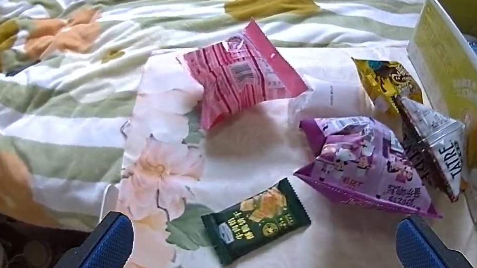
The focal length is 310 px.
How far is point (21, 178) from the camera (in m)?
0.515
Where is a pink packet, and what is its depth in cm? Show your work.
Pixel: (241, 71)
Edges: (228, 38), (253, 105)
Size in the image = sqrt((253 - 228)^2 + (105 - 38)^2) = 72 px
Actual size ≈ 8.3 cm
Distance from the camera = focal length * actual size / size in the image = 310 * 8.3 / 72 = 35.7 cm
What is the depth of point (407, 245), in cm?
10.1
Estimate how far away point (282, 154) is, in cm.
35.1
